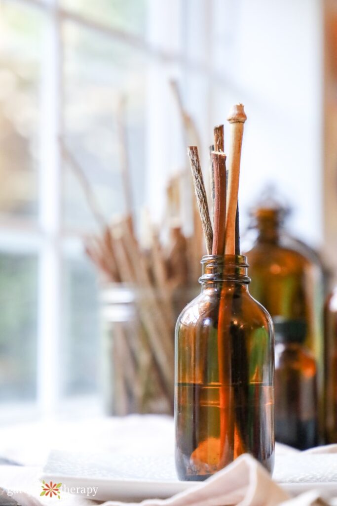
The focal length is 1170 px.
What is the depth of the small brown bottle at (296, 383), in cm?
69.0
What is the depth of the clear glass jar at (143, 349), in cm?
82.4
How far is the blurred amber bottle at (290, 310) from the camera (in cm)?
81.4
